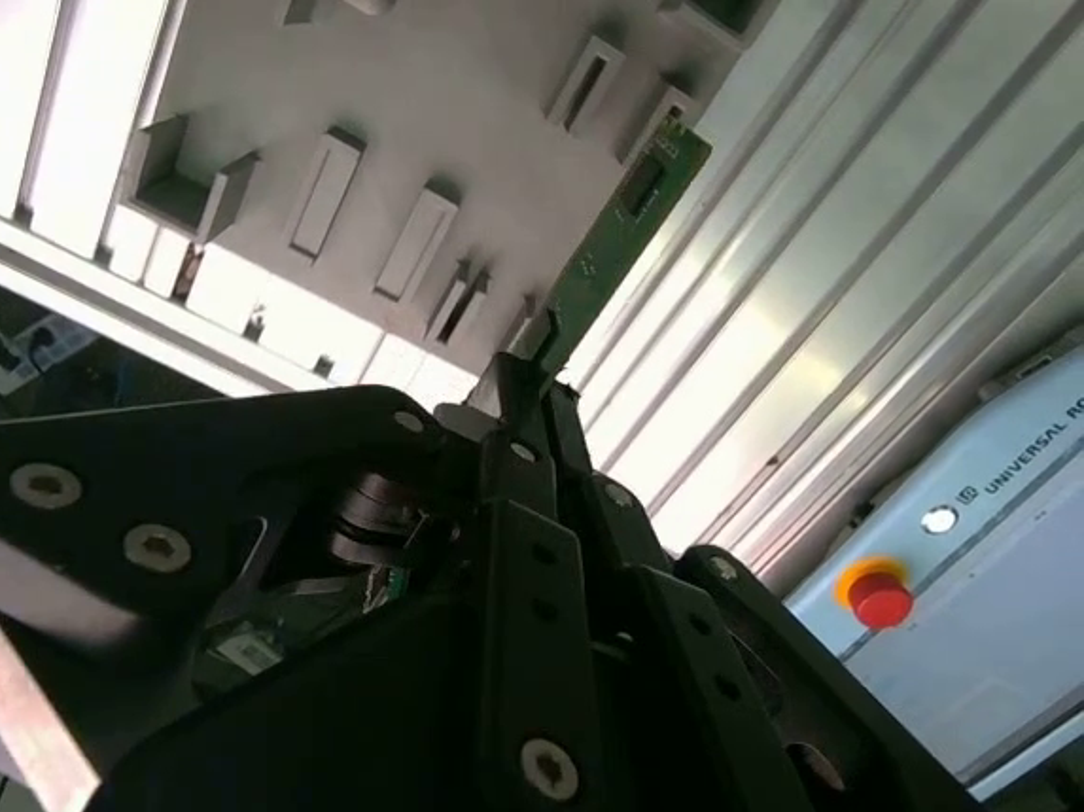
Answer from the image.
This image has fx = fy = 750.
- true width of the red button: 3 cm.
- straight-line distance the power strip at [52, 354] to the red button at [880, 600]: 135 cm.
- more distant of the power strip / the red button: The power strip.
